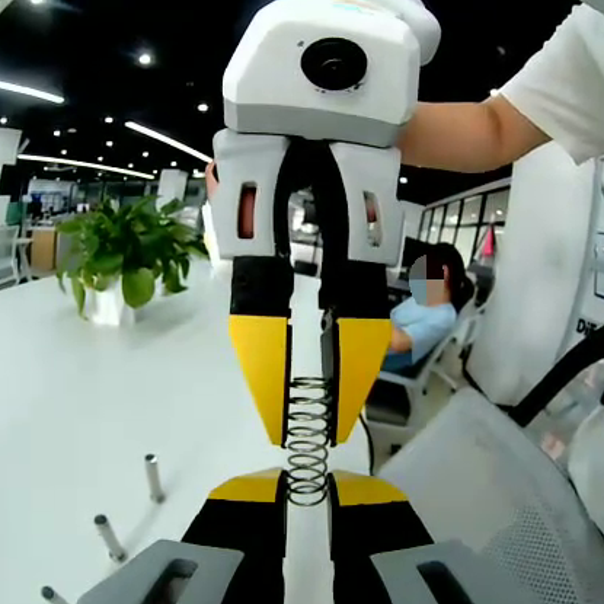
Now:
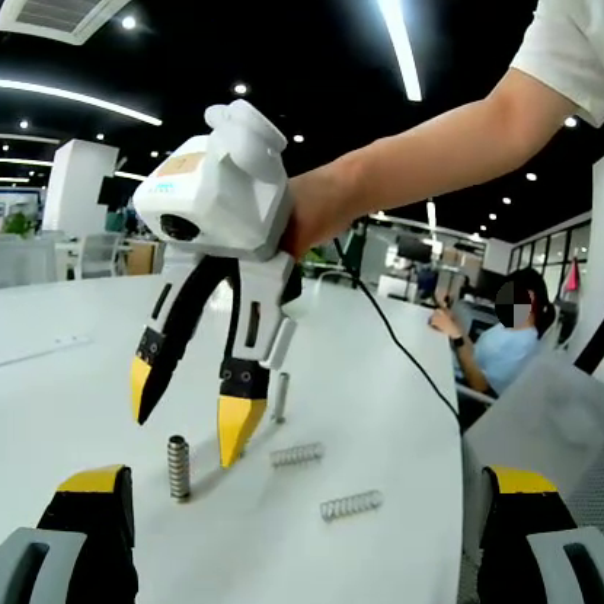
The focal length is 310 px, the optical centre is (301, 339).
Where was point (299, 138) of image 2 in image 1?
[203, 108]
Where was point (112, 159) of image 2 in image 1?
[14, 143]
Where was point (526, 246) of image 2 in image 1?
[438, 208]
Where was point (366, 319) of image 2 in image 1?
hidden
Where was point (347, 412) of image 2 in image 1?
[238, 467]
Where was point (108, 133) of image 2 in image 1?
[11, 115]
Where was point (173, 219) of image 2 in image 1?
moved
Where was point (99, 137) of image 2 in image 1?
[2, 121]
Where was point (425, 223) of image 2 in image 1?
hidden
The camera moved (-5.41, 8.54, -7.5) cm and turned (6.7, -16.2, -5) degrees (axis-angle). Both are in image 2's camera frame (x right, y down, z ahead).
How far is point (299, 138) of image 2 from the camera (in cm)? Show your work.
Same point in image 1: (203, 108)
Lens distortion: too large to triangulate
Depth ≈ 413.7 cm
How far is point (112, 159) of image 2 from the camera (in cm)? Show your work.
Same point in image 1: (14, 143)
Lens distortion: too large to triangulate
Depth ≈ 433.4 cm
